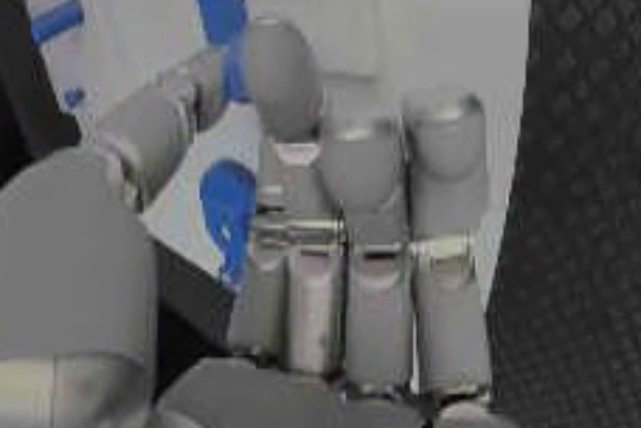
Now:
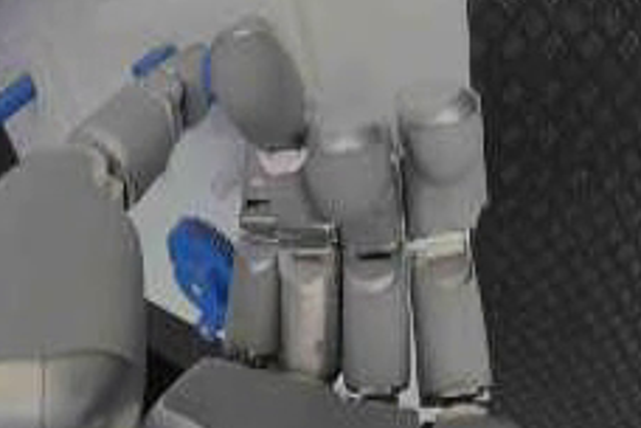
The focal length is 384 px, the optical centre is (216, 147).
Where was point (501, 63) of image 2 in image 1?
[556, 34]
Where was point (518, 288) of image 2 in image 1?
[549, 268]
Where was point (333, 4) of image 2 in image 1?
out of view
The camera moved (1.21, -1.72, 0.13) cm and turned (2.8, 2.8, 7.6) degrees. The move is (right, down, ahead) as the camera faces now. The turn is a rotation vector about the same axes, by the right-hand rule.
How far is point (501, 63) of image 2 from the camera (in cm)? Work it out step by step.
In image 1: (556, 34)
Lens distortion: too large to triangulate
Depth by eye ≈ 9.3 cm
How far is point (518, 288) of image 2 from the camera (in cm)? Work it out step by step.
In image 1: (549, 268)
Lens distortion: too large to triangulate
Depth by eye ≈ 11.9 cm
